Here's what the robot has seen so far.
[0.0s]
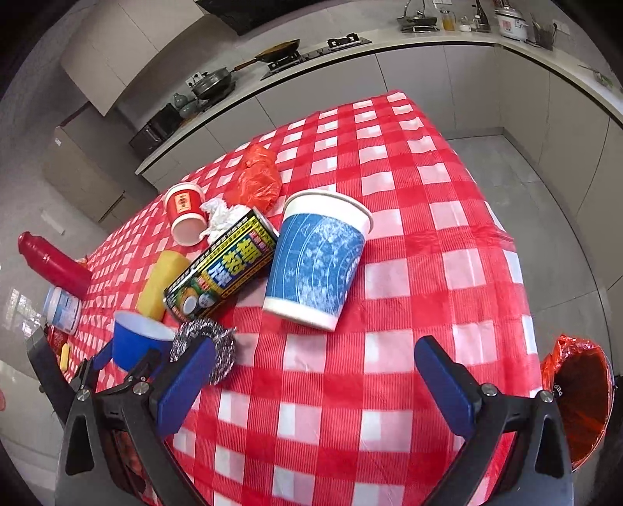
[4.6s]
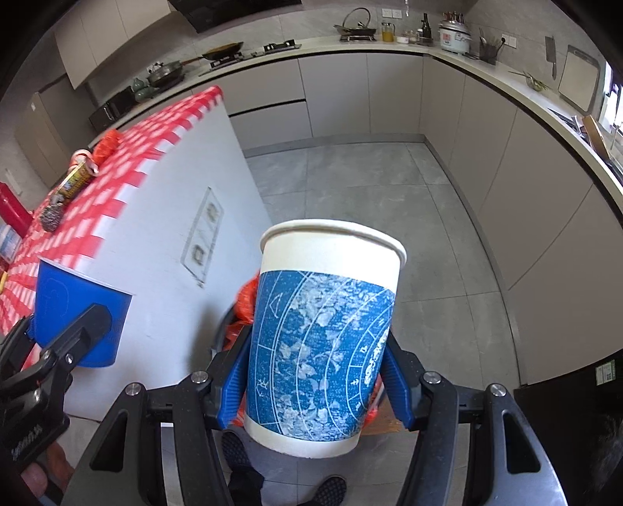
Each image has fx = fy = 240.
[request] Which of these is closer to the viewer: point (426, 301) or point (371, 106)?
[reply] Point (426, 301).
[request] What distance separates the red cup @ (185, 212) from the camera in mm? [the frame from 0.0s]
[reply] Approx. 282 millimeters.
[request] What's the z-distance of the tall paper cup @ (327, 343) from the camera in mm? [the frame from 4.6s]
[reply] Approx. 76 millimeters.
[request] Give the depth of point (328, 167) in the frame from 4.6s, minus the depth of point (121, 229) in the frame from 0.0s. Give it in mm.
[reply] 927 millimeters.
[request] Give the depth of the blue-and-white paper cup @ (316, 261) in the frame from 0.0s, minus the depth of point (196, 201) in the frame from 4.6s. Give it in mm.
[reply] -253 millimeters.
